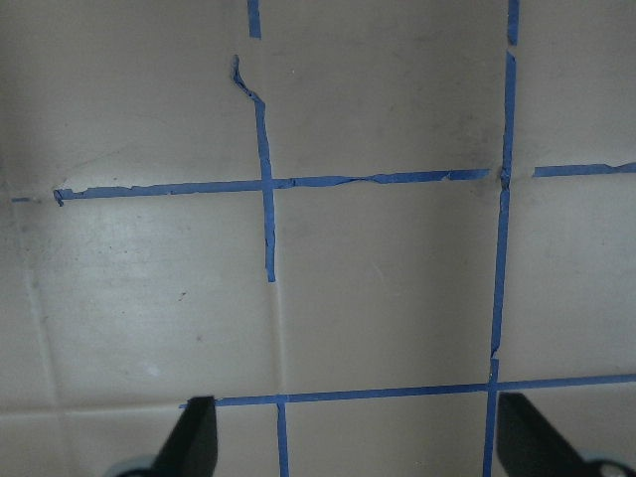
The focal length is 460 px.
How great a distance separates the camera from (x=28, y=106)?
0.43m

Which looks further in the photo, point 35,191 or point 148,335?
point 148,335

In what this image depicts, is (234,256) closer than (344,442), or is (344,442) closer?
(234,256)

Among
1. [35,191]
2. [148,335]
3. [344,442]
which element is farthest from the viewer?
[344,442]

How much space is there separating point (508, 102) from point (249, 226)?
0.28 m

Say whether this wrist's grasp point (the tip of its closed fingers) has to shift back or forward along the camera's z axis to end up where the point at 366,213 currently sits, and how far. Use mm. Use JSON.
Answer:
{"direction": "forward", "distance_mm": 302}

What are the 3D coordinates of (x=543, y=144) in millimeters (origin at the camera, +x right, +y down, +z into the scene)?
(215, -89, 451)

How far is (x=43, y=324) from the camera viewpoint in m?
0.48

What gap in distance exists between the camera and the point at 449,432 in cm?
52.7

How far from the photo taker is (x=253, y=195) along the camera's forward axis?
45.3 centimetres

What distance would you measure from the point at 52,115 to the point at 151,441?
1.185 ft

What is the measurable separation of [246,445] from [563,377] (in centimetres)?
36.6

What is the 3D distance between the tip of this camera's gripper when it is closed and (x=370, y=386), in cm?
36.7

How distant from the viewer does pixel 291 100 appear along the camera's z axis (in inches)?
17.04

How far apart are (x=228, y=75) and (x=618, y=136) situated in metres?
0.38

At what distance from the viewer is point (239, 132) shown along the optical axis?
17.24 inches

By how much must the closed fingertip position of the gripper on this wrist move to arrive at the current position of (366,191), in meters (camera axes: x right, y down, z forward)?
(0.031, -0.104, 0.296)

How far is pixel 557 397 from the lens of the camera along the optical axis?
0.52 metres

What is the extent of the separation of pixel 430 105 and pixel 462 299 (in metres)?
0.20

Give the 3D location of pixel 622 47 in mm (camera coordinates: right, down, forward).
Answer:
(282, -178, 431)

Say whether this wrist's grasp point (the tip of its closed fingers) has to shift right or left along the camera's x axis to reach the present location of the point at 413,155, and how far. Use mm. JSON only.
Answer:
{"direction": "right", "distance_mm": 77}

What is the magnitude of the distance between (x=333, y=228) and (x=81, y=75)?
0.900 ft

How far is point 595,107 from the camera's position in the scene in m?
0.44

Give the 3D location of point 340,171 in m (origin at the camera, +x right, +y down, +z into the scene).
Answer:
(0.016, -0.063, 0.450)

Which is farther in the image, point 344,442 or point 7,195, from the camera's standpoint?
point 344,442

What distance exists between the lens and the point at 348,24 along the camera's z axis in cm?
41.8

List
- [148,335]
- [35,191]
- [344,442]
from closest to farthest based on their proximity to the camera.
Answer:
[35,191], [148,335], [344,442]
